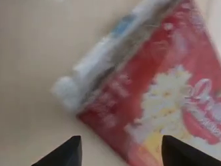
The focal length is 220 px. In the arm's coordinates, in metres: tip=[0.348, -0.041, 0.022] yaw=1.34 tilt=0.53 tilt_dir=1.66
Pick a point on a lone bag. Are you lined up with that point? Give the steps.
Lone bag: at (172, 98)
Going straight down, the gripper lands at: (109, 134)
Error right in the image ≈ 0.049 m
Error up in the image ≈ 0.017 m
Image right, in the arm's axes = (cos(yaw), sin(yaw)) = (cos(1.34), sin(1.34)) = (0.229, 0.973)
Image up, in the arm's axes = (-sin(yaw), cos(yaw)) = (-0.973, 0.229)
Move = error right · image right + error up · image up = 0.049 · (0.229, 0.973) + 0.017 · (-0.973, 0.229) = (-0.005, 0.052) m
New position = tip + move = (0.348, -0.041) + (-0.005, 0.052) = (0.343, 0.011) m
Distance to move = √((-0.005)² + 0.052²) = 0.052 m
Lined up (within 0.02 m)? 0.052 ≥ 0.02, so no
